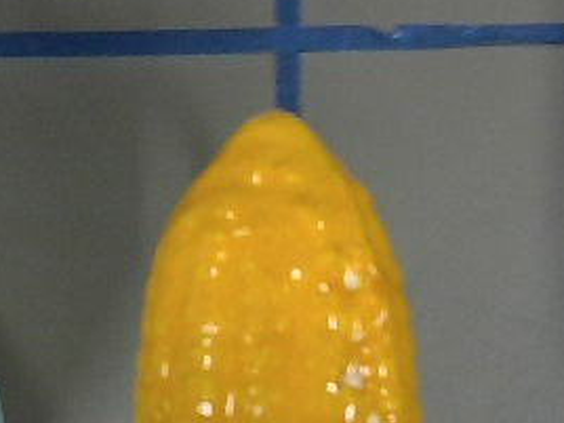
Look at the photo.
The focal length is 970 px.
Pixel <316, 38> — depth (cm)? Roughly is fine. 38 cm.
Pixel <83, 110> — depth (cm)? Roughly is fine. 38 cm.
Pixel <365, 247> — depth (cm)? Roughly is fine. 13 cm.
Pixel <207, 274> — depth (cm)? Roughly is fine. 13 cm.
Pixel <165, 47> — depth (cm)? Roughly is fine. 38 cm.
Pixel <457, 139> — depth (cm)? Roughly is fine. 39 cm.
